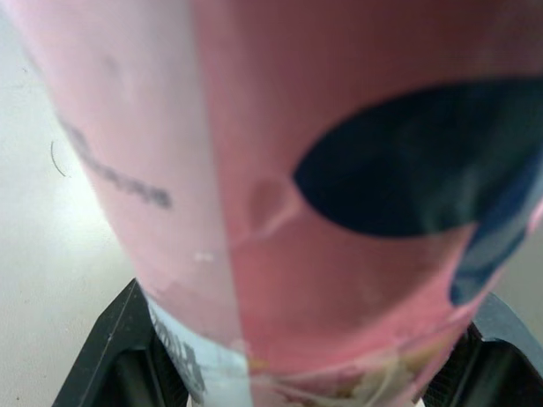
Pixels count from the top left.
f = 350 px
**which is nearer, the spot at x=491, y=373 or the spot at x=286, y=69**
The spot at x=286, y=69

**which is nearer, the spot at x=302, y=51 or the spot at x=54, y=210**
The spot at x=302, y=51

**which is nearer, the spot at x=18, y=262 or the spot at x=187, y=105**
The spot at x=187, y=105

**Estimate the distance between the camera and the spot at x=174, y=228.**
~1.8 in

